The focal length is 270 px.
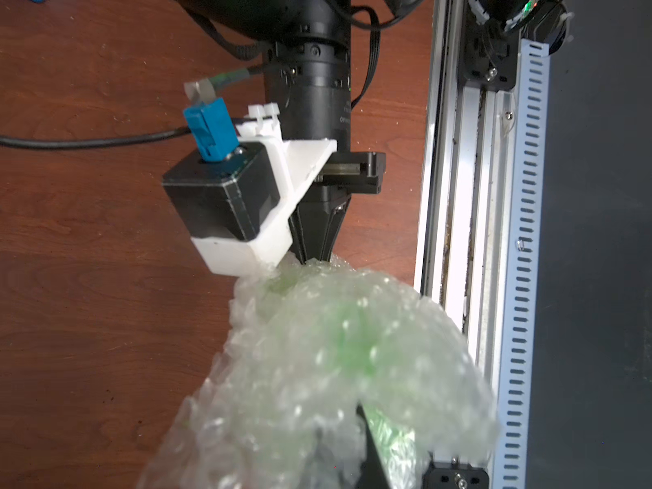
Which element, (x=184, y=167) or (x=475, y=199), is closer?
(x=184, y=167)

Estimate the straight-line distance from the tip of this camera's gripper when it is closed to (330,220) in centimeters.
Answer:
11.4

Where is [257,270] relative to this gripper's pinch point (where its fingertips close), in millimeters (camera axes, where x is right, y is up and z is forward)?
(-35, 42, 19)

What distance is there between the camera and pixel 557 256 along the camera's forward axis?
1.020 ft

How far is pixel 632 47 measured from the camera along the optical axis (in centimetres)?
33.7

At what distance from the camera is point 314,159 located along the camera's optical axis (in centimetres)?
14.8

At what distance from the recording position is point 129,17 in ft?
1.02

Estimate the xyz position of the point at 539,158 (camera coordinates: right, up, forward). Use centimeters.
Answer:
(26.5, 9.9, 32.0)

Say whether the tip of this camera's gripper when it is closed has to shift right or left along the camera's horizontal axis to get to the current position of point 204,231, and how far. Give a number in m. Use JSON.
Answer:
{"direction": "left", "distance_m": 0.054}

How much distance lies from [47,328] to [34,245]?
0.251 feet

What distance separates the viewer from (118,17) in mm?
311

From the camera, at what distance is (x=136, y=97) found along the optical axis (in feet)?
1.00

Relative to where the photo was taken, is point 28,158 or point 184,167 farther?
point 28,158

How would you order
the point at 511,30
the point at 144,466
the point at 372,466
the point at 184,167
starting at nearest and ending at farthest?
1. the point at 372,466
2. the point at 184,167
3. the point at 144,466
4. the point at 511,30

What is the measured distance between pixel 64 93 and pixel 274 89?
0.28 m

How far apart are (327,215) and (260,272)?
0.08 meters

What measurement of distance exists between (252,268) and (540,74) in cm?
42.5

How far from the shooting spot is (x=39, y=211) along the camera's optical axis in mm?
291

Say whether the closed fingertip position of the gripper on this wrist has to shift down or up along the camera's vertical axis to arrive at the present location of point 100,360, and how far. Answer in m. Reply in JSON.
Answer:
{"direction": "down", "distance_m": 0.054}

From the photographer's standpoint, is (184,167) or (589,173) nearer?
(184,167)

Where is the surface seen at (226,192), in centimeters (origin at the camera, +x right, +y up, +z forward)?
(-3.4, 1.7, 9.9)

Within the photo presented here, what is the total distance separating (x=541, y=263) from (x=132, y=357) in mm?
458

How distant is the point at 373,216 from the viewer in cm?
30.6

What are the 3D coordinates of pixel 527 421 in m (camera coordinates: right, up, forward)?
(0.233, -0.191, 0.294)

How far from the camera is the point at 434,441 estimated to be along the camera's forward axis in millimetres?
81

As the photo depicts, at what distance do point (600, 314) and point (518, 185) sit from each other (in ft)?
0.58

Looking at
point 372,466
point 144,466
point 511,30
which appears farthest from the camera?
point 511,30
